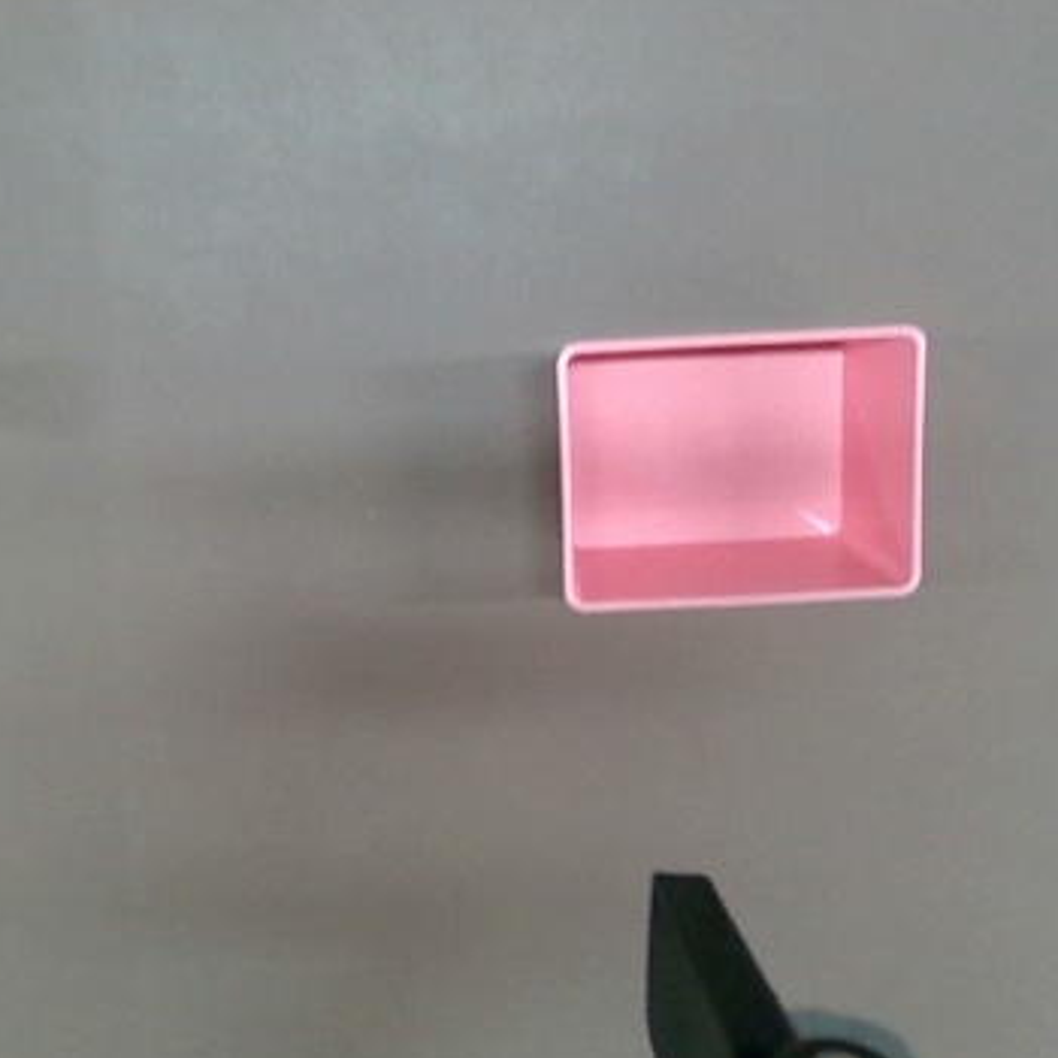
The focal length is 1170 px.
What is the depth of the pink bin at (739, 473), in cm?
49.5
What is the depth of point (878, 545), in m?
0.500
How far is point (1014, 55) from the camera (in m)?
0.501
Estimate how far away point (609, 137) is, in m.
0.512
